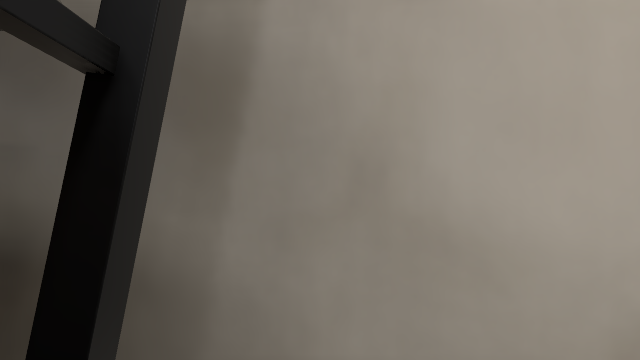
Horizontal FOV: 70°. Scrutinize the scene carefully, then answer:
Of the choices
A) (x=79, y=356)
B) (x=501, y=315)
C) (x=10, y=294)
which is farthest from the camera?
(x=10, y=294)

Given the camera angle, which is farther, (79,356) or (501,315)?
(501,315)

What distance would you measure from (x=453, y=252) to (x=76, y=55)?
71.8 cm

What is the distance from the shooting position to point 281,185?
0.910 meters

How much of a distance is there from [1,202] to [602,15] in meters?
1.268

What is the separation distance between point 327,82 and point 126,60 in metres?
0.524

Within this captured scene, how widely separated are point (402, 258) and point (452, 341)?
18.0 centimetres

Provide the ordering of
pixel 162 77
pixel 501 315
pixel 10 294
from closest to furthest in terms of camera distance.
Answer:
pixel 162 77 < pixel 501 315 < pixel 10 294

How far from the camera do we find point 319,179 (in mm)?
906

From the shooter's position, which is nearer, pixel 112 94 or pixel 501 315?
pixel 112 94

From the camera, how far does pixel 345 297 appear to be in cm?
88.4

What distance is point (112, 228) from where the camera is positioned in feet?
1.417

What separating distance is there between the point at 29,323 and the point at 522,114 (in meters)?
1.065

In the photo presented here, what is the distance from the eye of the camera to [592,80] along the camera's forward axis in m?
0.888

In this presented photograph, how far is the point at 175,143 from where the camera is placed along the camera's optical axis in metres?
0.930

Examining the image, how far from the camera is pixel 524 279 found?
866 millimetres

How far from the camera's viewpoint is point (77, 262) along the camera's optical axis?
0.431 meters

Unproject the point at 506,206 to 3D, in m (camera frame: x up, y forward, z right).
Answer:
(-0.051, 0.879, 0.359)

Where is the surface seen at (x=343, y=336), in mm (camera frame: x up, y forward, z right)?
(-301, 879, 45)

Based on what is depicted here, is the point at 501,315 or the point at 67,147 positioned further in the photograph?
the point at 67,147

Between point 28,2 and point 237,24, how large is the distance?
2.138 ft

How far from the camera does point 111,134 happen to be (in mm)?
439

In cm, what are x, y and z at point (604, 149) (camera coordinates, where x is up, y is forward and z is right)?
(5.8, 87.6, 54.6)
